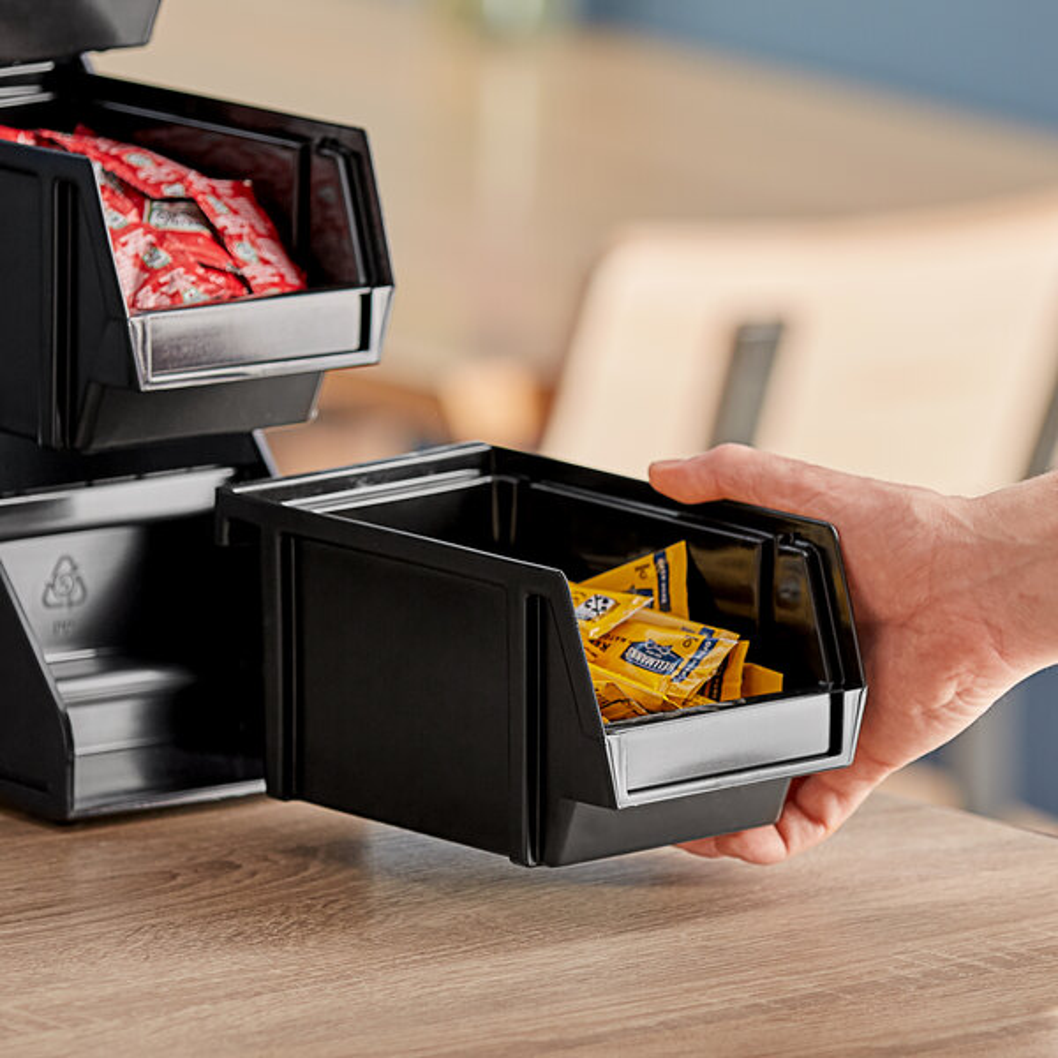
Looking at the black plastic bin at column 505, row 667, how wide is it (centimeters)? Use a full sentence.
Side to side, the width of the black plastic bin at column 505, row 667 is about 13.7 centimeters.
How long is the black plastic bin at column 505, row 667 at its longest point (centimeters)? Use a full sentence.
Based on the photo, the length of the black plastic bin at column 505, row 667 is estimated at 20.7 centimeters.
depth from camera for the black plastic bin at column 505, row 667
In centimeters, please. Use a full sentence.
The camera sees the black plastic bin at column 505, row 667 at a depth of 115.5 centimeters.
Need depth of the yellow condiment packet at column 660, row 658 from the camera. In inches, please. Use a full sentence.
The yellow condiment packet at column 660, row 658 appears at a camera distance of 46.5 inches.
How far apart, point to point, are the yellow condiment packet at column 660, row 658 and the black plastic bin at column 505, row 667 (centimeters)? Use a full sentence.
The yellow condiment packet at column 660, row 658 and the black plastic bin at column 505, row 667 are 5.9 centimeters apart.
